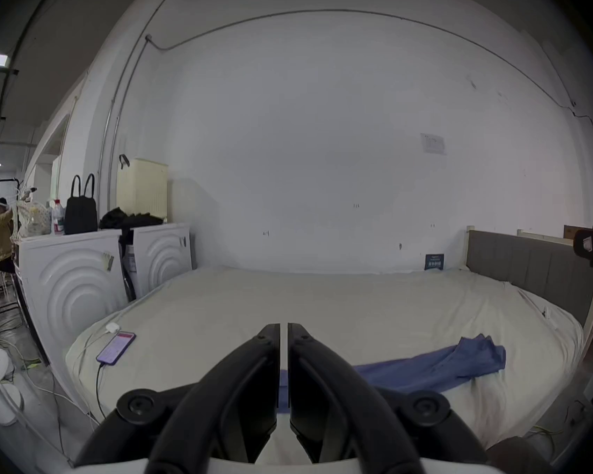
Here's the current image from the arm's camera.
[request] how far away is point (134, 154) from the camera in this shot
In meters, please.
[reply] 1.49 meters
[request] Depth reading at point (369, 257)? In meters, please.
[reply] 1.36 meters
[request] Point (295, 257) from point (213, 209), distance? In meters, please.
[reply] 0.75 meters
